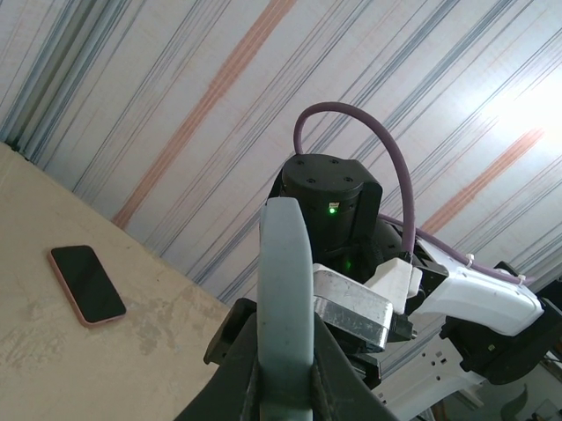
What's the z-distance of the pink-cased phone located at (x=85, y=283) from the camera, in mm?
It's roughly 536 mm from the lens.

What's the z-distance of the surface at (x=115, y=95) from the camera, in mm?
It's roughly 673 mm from the lens.

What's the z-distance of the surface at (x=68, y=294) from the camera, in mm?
It's roughly 507 mm from the lens.

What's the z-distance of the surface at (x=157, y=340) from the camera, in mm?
It's roughly 563 mm from the lens.

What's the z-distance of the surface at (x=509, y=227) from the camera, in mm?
It's roughly 743 mm from the lens.

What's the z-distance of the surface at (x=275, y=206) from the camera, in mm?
It's roughly 93 mm from the lens.

